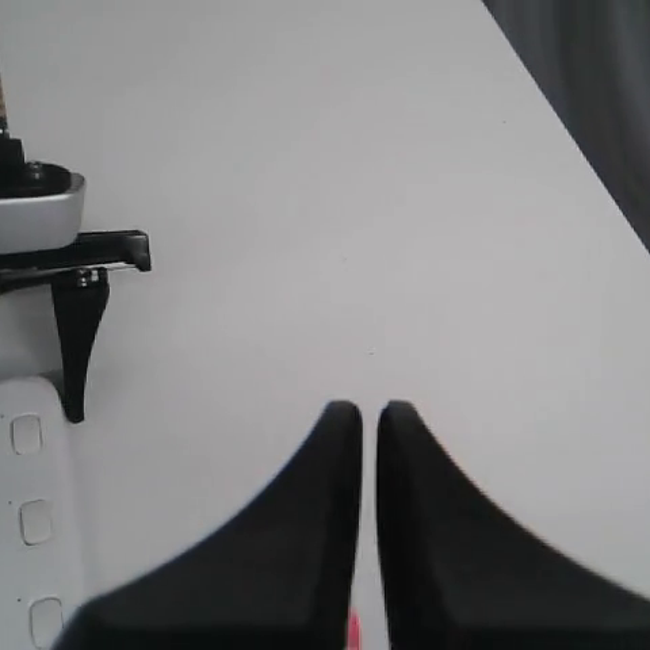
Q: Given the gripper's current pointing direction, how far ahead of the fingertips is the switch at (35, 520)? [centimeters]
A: 14.4
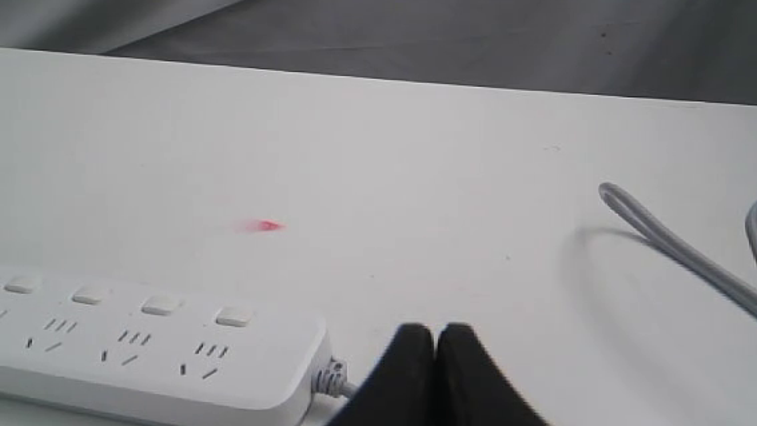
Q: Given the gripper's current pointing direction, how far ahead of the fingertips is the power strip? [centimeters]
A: 17.5
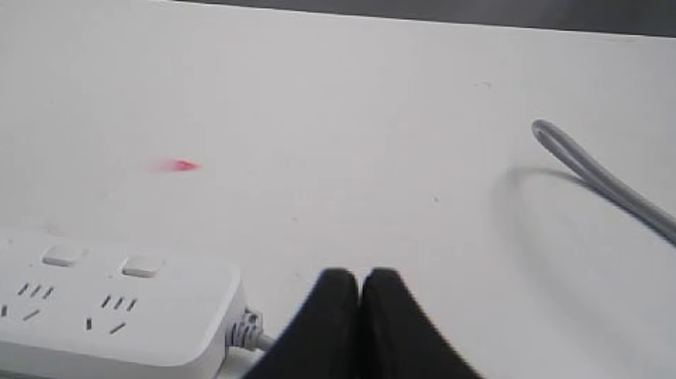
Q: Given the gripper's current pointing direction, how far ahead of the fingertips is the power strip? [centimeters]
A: 17.3
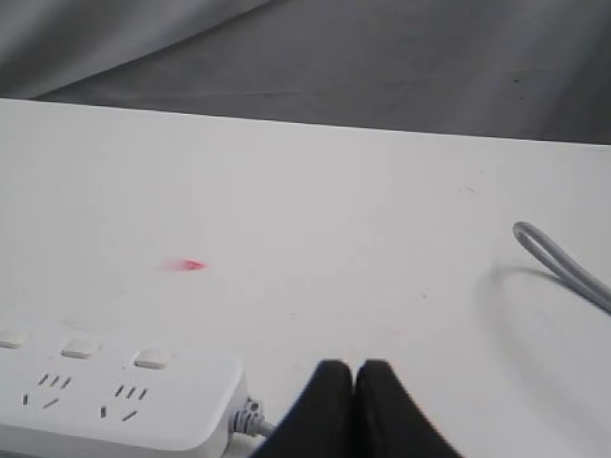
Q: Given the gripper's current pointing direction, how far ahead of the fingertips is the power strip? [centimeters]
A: 17.8
